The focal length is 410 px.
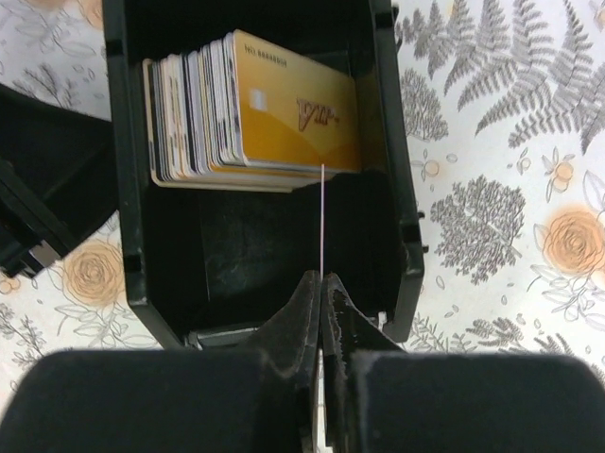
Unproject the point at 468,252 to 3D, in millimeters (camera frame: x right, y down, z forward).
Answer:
(100, 16, 240)

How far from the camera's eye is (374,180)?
7.82 inches

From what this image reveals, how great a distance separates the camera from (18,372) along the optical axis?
9.74 inches

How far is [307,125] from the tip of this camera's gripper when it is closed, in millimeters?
83

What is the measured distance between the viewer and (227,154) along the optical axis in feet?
0.565

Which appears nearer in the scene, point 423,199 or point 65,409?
point 65,409

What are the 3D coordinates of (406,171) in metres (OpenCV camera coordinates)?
(0.043, -0.023, 0.166)

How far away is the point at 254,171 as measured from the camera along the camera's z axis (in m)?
0.182

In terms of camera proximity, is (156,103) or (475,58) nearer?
(156,103)

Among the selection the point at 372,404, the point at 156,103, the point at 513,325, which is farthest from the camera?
the point at 513,325

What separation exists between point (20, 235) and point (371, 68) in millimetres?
155

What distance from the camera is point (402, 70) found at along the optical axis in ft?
0.805

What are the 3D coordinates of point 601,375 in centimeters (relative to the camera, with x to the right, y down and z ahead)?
(18.1, 9.0, 23.4)

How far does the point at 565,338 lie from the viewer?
23.6cm

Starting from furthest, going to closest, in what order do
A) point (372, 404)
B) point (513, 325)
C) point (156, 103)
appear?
1. point (513, 325)
2. point (156, 103)
3. point (372, 404)

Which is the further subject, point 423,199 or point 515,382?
point 423,199

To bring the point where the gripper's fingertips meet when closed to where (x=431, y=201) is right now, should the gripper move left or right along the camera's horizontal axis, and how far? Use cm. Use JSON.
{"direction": "right", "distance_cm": 7.0}

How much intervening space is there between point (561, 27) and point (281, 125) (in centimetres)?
19.5

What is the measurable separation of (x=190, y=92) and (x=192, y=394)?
0.165m

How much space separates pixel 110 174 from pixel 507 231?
0.219 meters

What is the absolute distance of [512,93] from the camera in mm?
242

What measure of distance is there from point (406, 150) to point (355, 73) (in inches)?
3.07

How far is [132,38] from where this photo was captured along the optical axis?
177 mm

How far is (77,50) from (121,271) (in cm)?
13.6

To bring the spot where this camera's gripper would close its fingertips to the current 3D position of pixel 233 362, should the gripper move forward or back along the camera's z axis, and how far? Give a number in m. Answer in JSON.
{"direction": "back", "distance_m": 0.115}

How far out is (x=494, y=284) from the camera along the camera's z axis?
0.783 ft

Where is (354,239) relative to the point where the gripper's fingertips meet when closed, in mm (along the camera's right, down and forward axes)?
(23, -12, 90)
